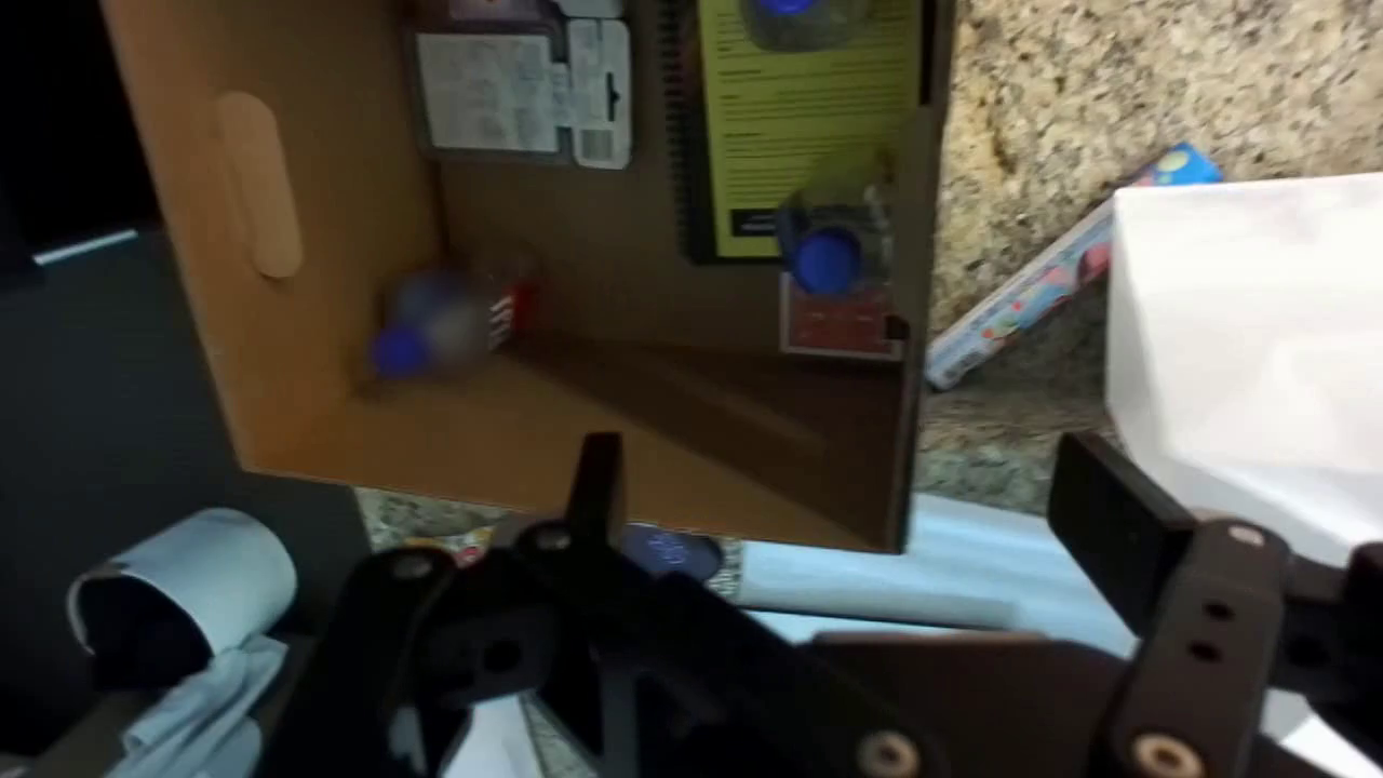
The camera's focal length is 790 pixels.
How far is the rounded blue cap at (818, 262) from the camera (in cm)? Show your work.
Actual size ≈ 3.2 cm
Edge pixels: (791, 262), (860, 262)
Size in the image = 860 - 791 = 69 px
Depth = focal length × actual size / size in the image = 790 × 3.2 / 69 = 36.6 cm
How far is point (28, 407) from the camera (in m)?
2.089
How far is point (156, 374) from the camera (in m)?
1.936
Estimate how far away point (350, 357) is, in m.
0.560
